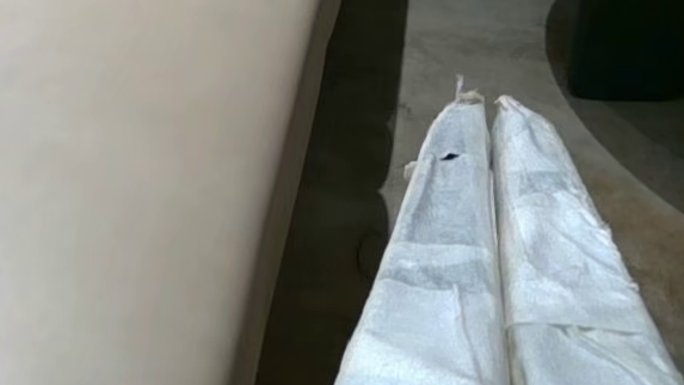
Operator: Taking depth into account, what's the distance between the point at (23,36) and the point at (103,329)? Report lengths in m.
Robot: 0.248
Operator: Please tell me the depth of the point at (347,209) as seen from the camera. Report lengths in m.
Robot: 1.078
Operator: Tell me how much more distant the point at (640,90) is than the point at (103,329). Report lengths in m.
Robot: 0.933
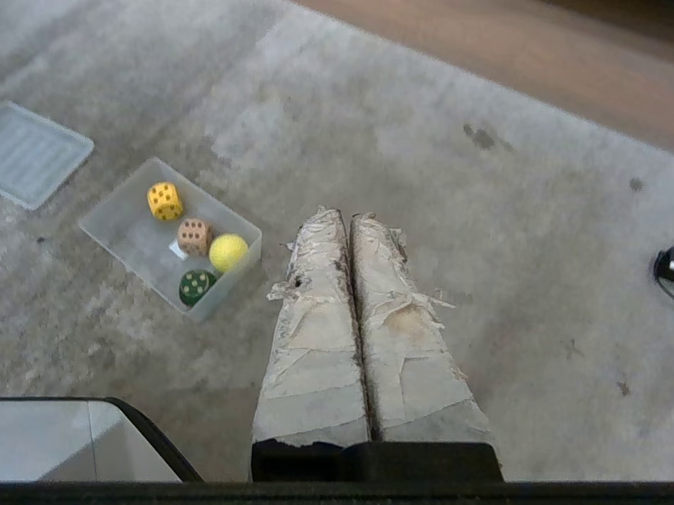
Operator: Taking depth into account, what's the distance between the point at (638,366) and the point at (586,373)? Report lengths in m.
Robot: 0.084
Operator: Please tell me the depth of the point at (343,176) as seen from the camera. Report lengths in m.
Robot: 0.871
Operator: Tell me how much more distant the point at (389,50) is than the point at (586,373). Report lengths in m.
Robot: 0.328
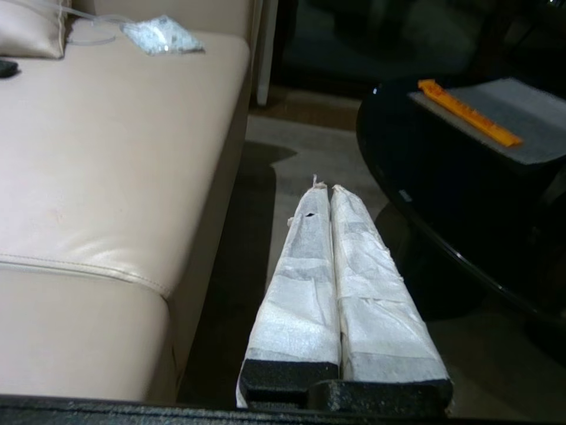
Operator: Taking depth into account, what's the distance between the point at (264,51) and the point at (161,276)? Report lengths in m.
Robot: 1.309
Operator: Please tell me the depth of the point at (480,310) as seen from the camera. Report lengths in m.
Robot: 0.970
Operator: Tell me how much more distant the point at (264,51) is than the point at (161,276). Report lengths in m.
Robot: 1.101
